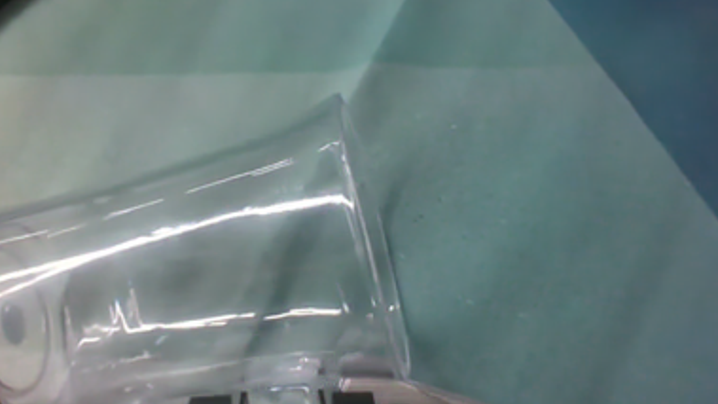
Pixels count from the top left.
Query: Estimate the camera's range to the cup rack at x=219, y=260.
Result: I don't see any cup rack in this image.
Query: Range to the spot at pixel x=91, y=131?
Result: 33.8 centimeters, roughly.
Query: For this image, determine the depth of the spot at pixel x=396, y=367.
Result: Roughly 29.9 centimeters.
